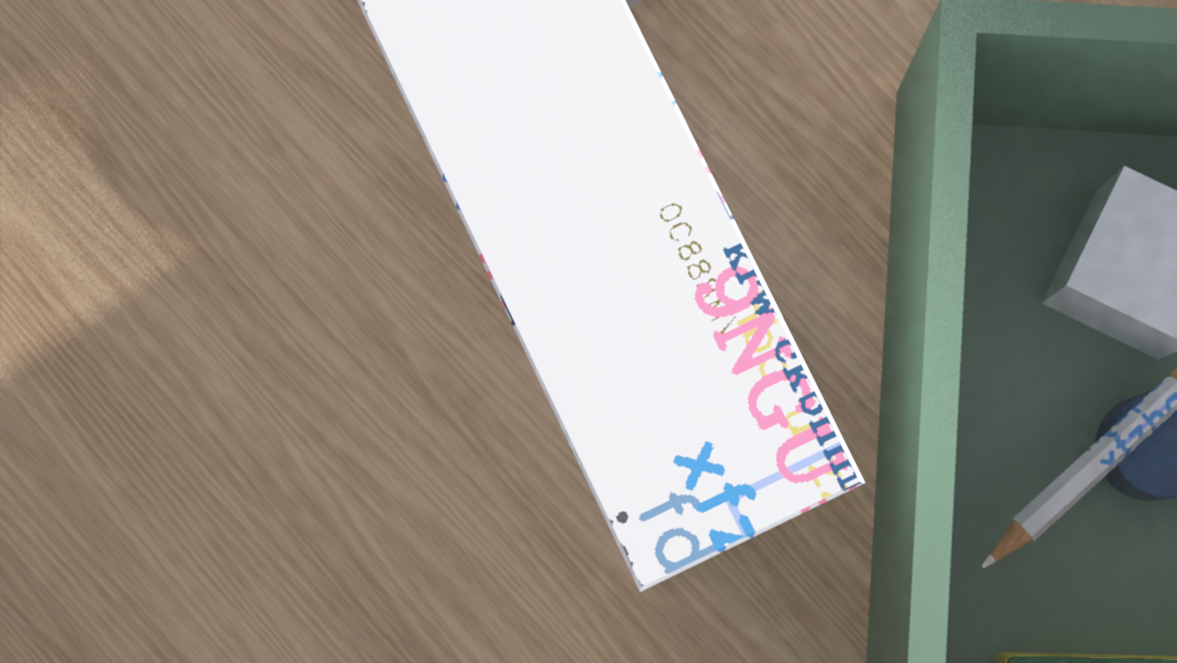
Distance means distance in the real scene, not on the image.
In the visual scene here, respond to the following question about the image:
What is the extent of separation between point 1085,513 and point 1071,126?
133 millimetres

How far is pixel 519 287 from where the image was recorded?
426 mm

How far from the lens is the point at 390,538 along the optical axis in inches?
26.91

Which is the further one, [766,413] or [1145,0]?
[1145,0]

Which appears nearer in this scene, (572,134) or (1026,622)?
(572,134)

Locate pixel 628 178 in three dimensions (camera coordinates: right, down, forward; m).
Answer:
(0.009, -0.033, 0.428)

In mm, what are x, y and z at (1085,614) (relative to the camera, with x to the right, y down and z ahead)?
(168, 96, 667)

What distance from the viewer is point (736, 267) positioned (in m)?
0.42

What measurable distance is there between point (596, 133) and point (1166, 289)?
27.8 centimetres

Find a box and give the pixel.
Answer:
(618, 271)

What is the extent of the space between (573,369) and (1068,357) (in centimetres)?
30.4

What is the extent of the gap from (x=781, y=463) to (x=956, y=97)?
19.1cm

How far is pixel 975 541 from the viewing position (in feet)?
2.20

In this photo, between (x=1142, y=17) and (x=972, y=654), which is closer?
(x=1142, y=17)

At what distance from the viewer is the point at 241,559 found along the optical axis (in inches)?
26.97

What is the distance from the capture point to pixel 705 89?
697 millimetres

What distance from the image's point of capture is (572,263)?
426 millimetres

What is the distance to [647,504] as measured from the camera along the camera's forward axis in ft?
1.38
